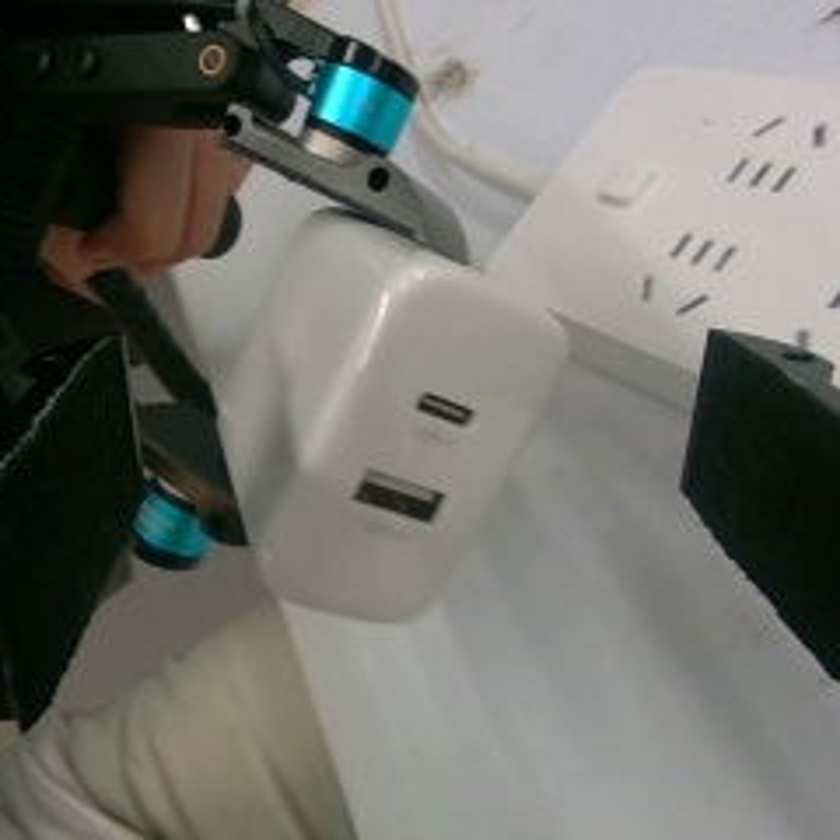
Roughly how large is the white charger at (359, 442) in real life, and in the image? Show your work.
Physical size ≈ 4.9 cm
Endpoints: (284, 598), (448, 261)
Size in the image = √((448 - 284)² + (598 - 261)²) = 375 px
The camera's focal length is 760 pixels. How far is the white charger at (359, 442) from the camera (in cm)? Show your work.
Distance = focal length × physical size / size in the image = 760 × 4.9 / 375 = 9.9 cm
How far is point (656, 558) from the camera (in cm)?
19.5
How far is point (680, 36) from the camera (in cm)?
27.7
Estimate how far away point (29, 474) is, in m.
0.080
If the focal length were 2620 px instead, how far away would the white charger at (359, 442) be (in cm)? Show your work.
Distance = focal length × physical size / size in the image = 2620 × 4.9 / 375 = 34.2 cm
